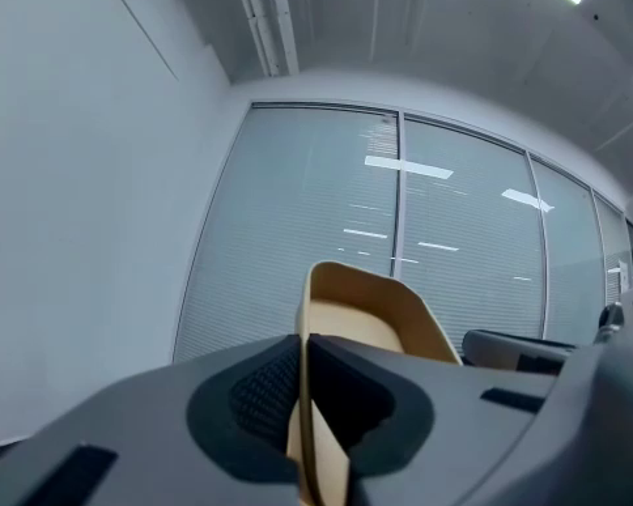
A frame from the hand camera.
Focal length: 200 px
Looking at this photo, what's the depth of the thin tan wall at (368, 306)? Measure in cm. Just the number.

17.5

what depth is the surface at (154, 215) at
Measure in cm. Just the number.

76.0

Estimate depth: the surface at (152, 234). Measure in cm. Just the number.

75.7

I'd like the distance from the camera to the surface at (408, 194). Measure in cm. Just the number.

98.4

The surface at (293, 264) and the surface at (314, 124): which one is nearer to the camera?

surface at (293, 264)

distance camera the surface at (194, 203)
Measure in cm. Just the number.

95.4

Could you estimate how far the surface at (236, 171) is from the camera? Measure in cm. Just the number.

101.3

